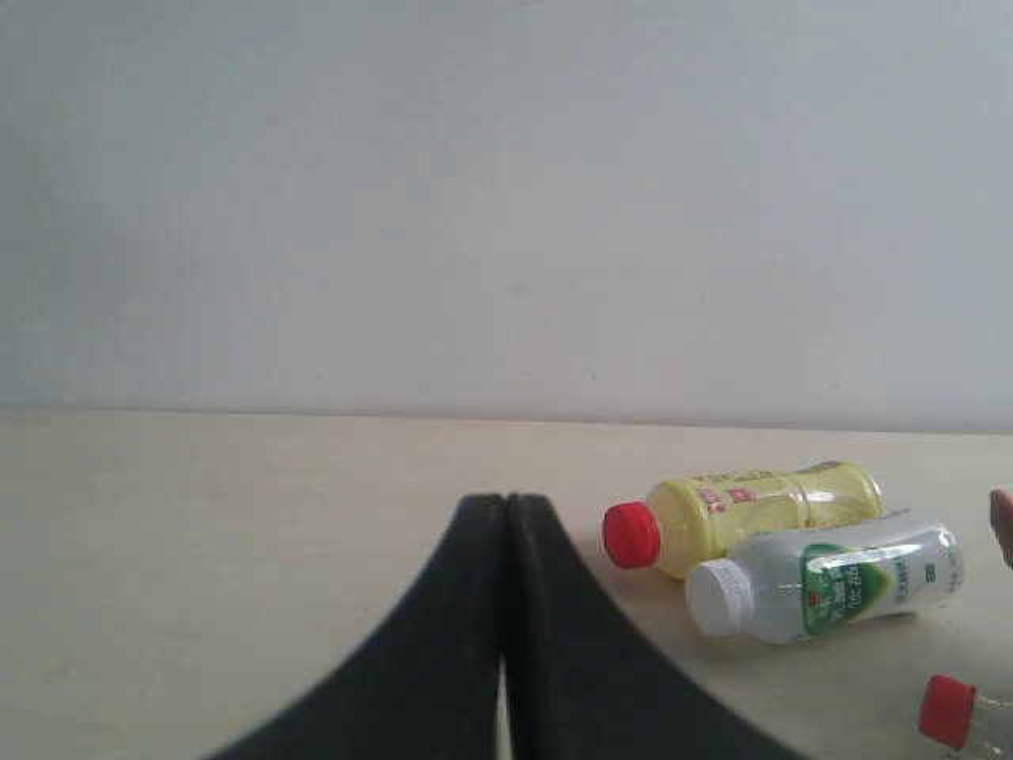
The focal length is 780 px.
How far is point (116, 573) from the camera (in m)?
0.468
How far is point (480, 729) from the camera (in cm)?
6.2
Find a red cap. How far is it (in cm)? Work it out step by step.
Pixel: (633, 535)
Edge pixels: (631, 502), (631, 567)
Apparent size = 567 − 502 = 65 px
True size ≈ 4.0 cm
Distance from the camera = focal length × true size ÷ apparent size = 780 × 4.0 ÷ 65 = 48.0 cm
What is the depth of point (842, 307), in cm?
75.1
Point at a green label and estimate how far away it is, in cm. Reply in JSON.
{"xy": [831, 577], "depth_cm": 44.4}
